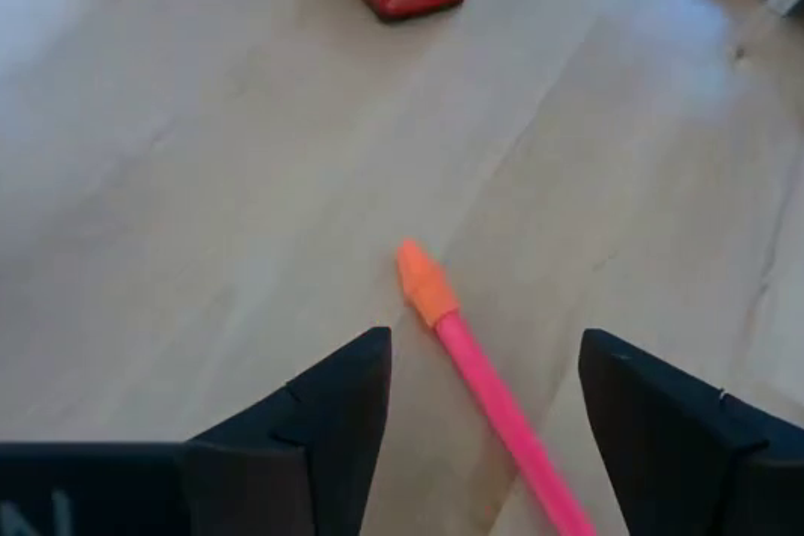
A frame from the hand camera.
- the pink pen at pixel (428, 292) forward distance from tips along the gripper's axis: 3.2 centimetres.
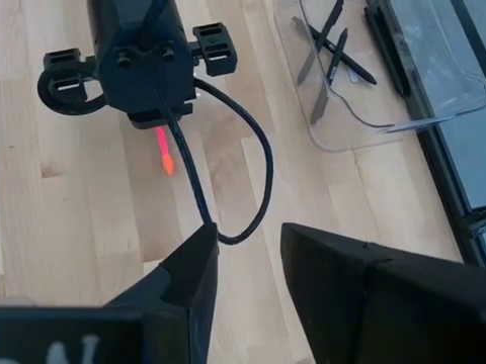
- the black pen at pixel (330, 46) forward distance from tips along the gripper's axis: 40.0 centimetres.
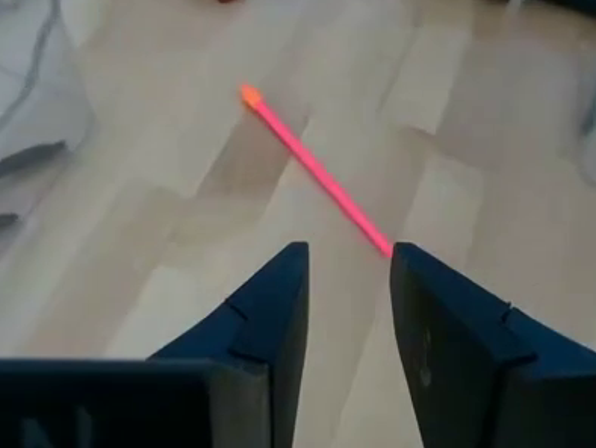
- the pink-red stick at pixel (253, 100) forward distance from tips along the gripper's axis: 28.1 centimetres.
